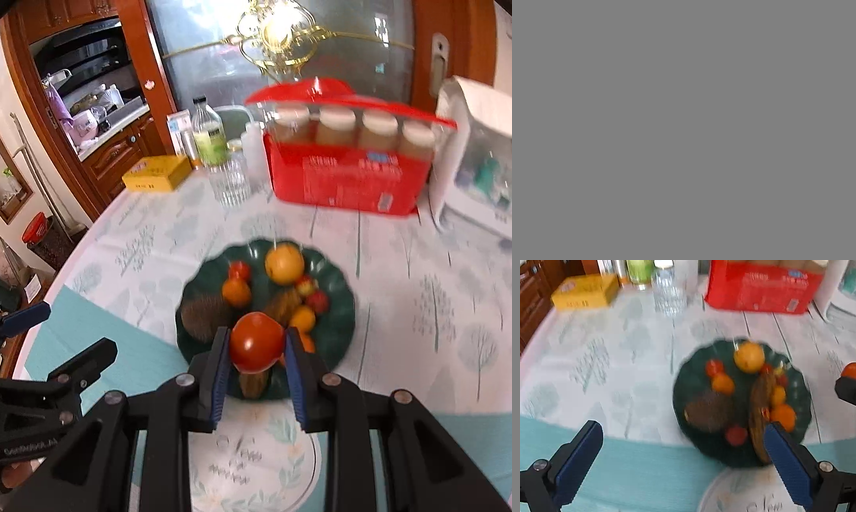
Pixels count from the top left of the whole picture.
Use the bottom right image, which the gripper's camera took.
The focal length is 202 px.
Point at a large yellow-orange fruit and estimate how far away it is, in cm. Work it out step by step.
Position in the image: (749, 356)
Endpoints: (736, 348), (763, 365)
Size in pixels = √((763 - 736)² + (365 - 348)²) = 32 px
True size ≈ 5.5 cm
Distance from the camera = focal length · true size / size in pixels = 202 · 5.5 / 32 = 34.7 cm
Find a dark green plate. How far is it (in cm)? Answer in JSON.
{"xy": [693, 386], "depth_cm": 33.4}
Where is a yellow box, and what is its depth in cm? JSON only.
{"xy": [584, 293], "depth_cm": 45.4}
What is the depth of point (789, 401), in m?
0.316
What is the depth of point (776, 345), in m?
0.403
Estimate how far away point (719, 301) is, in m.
0.443
